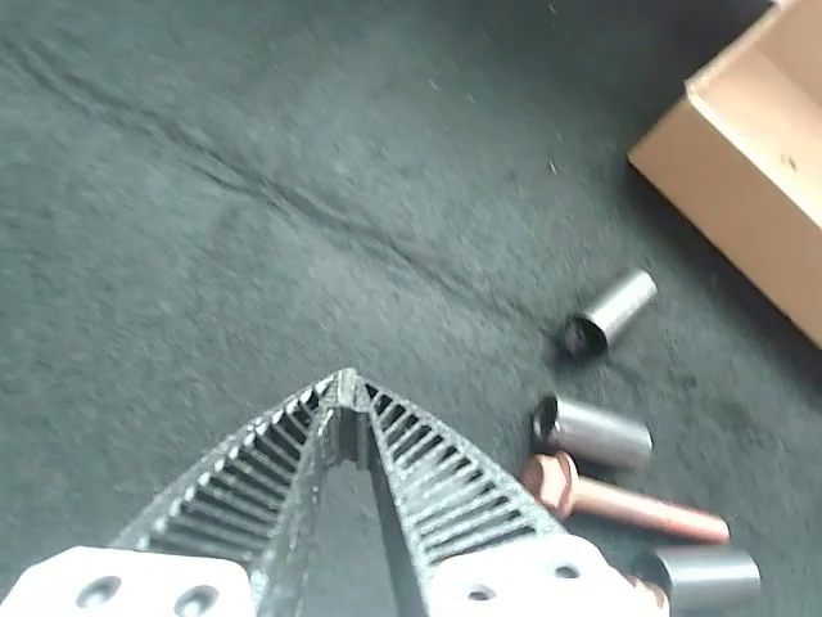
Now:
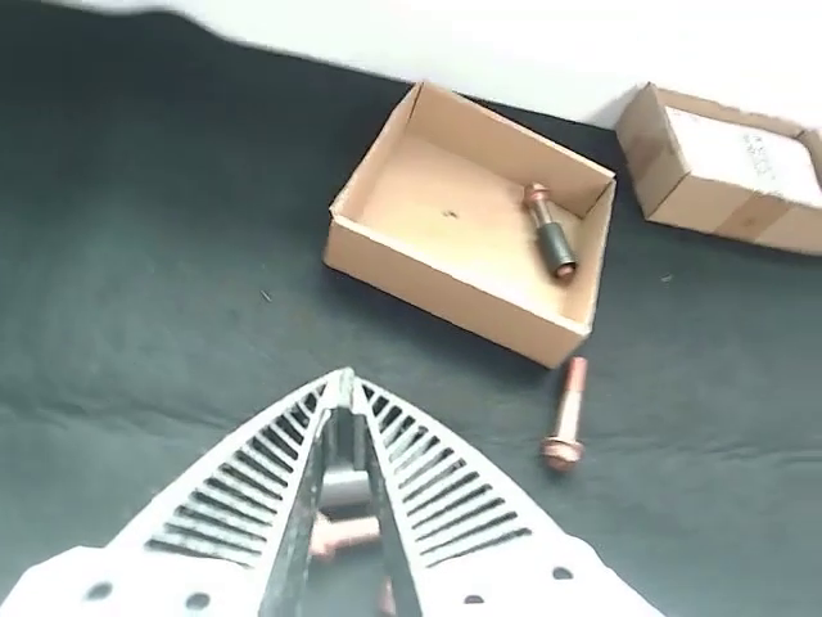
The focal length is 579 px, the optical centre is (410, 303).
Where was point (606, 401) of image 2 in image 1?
out of view
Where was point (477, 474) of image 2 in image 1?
on the gripper
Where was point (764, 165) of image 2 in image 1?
out of view
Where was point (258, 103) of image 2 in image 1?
out of view
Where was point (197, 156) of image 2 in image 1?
out of view
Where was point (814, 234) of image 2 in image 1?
out of view
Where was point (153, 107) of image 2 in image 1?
out of view
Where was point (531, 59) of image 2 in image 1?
out of view
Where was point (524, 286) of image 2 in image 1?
out of view
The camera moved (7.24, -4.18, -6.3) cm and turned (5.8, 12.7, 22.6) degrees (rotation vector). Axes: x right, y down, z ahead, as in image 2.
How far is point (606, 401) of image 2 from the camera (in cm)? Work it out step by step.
Same point in image 1: out of view, so can't triangulate
Estimated depth ≈ 36.4 cm
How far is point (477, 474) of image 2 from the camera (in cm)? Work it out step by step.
Same point in image 1: it moves with the camera, so can't triangulate
Estimated depth ≈ 9.9 cm
